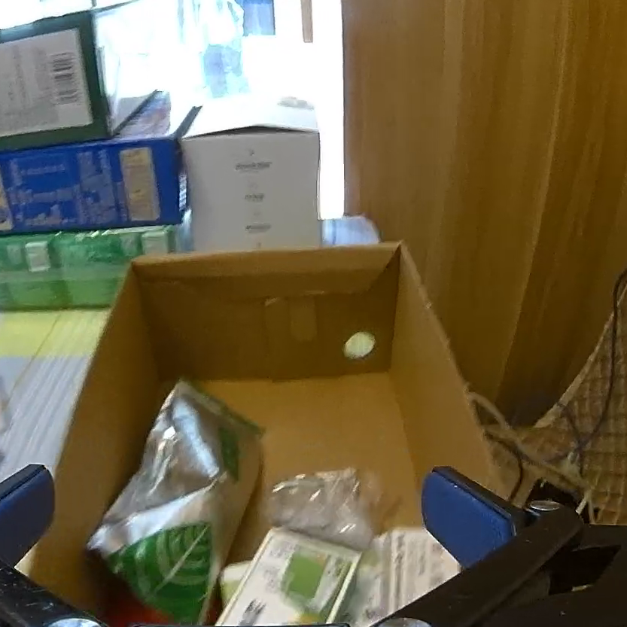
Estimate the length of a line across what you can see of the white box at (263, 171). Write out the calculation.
Actual span ≈ 12.1 cm
Endpoints: (186, 175), (318, 169)
Span in pixels = √((318 − 186)² + (175 − 169)²) = 132 px
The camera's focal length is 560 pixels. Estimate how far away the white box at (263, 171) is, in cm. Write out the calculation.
Depth = focal length × actual span / span in pixels = 560 × 12.1 / 132 = 51.3 cm
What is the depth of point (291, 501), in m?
0.328
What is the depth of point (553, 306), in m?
0.786
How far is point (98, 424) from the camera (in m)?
0.325
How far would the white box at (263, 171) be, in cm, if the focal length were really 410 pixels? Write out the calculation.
Depth = focal length × actual span / span in pixels = 410 × 12.1 / 132 = 37.6 cm
